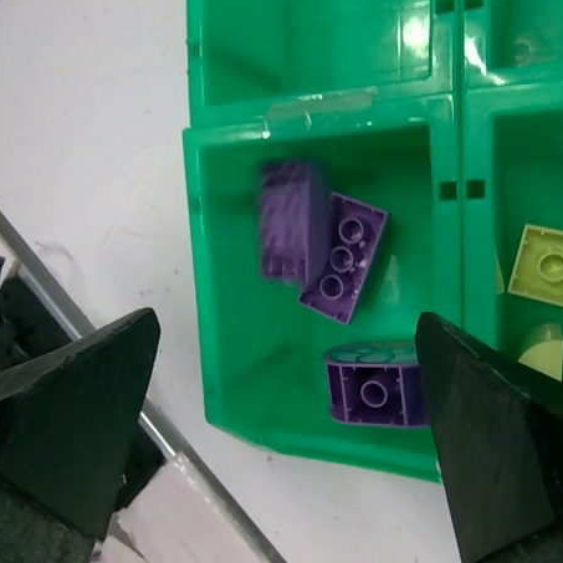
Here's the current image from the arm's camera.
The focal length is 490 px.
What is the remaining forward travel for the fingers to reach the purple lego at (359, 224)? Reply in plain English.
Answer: It's 0.090 m.
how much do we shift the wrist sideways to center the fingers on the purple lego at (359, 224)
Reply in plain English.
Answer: Probably 0.033 m right.
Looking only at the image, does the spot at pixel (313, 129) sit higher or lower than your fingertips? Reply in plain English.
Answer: The spot at pixel (313, 129) is higher in the image.
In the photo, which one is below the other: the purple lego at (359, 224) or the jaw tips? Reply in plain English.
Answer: The jaw tips appear below the purple lego at (359, 224) in the photo.
